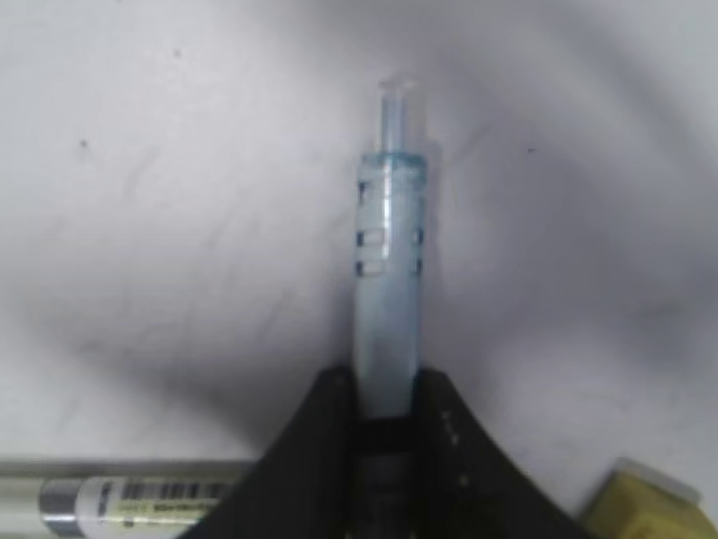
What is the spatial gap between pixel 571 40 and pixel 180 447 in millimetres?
105

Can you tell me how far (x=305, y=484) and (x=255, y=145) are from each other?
0.183 feet

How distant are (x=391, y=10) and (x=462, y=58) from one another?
0.014 metres

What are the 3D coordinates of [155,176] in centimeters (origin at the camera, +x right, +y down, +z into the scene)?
(-3.5, -1.6, 10.9)

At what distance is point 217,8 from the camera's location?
0.099 metres

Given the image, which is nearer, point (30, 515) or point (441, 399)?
point (441, 399)

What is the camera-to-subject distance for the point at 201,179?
109mm

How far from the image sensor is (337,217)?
11.2 cm

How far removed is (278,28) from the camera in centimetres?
10.0

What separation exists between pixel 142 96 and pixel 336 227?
39 millimetres

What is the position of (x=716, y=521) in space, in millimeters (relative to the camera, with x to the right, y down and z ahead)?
(76, 54, 137)

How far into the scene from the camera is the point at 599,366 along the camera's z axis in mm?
123

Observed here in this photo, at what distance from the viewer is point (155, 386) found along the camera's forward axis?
0.407ft

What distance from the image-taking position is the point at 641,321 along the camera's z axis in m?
0.119

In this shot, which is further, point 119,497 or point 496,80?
point 119,497

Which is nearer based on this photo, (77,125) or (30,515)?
(77,125)

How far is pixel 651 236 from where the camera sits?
0.371ft
